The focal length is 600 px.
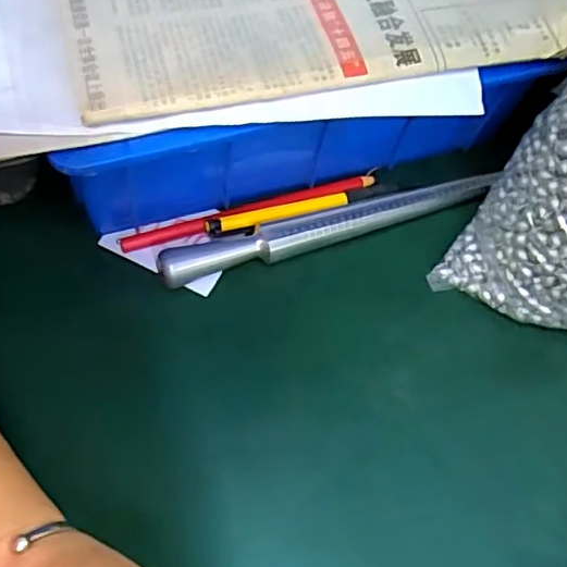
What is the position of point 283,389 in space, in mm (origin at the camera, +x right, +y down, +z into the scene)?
(-1, 58, 334)

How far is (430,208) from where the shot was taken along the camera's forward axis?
377mm

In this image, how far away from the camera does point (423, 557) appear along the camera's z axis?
302mm

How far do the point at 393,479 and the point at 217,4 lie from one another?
26.2 cm

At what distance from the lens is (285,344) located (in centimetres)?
34.4

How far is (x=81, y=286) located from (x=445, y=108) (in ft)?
0.72

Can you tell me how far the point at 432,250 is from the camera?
37.7 centimetres

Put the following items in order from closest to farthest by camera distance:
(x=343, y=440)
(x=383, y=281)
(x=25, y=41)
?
1. (x=25, y=41)
2. (x=343, y=440)
3. (x=383, y=281)

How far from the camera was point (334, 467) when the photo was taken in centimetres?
31.7

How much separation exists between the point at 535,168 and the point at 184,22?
0.642 feet

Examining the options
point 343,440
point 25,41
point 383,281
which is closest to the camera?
point 25,41

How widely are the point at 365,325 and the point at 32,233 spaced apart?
203 millimetres

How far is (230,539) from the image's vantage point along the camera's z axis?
0.29 m

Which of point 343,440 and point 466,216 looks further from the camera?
point 466,216

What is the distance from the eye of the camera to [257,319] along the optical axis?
34.8cm

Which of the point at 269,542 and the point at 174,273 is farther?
the point at 174,273

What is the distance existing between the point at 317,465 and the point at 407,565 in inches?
2.41

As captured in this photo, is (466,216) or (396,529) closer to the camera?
(396,529)

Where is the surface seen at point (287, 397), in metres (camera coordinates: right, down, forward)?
(0.002, 0.062, 0.332)

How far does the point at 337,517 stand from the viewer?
305mm

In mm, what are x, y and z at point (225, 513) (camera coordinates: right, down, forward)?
(-29, 113, 298)

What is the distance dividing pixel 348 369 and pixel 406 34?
18.0cm

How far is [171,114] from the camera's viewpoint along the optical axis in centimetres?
28.0
